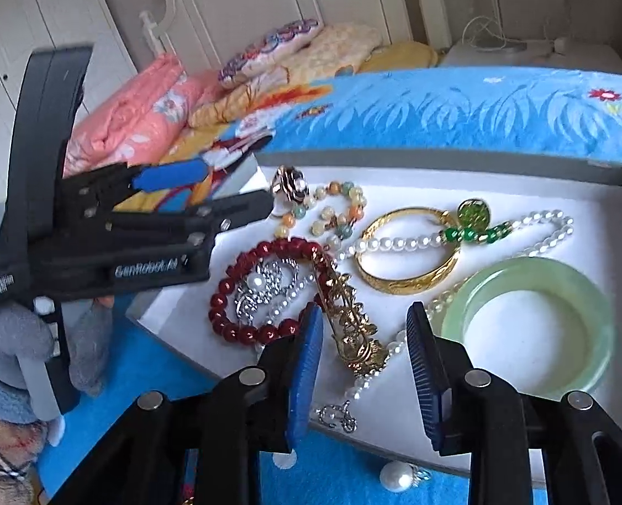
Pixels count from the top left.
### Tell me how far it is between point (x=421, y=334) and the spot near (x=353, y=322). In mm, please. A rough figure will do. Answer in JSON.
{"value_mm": 65}

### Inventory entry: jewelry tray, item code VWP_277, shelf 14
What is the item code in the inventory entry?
VWP_277

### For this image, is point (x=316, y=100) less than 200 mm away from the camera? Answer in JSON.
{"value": false}

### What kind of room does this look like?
A bedroom

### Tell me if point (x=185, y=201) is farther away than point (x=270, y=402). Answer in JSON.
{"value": true}

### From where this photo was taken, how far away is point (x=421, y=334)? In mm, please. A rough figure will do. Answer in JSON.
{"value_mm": 96}

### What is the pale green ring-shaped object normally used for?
It is a bangle, worn around the wrist as jewelry.

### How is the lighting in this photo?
Fairly soft indoor light, with the grippers dark

